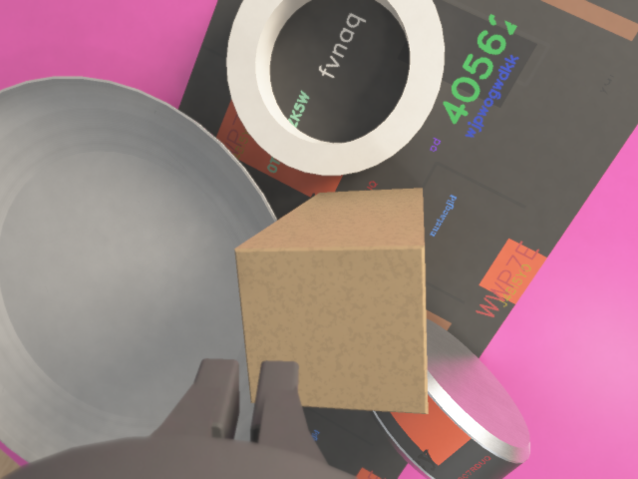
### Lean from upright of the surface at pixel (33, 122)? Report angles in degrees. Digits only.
62

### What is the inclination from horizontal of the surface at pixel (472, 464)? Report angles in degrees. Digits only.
17

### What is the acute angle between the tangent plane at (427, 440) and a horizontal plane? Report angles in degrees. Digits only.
13

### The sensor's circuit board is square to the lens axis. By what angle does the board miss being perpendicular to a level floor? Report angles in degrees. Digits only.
73

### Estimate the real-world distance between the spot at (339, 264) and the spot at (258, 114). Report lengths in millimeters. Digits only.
133

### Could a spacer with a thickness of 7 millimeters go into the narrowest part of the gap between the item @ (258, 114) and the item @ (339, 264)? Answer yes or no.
Yes.

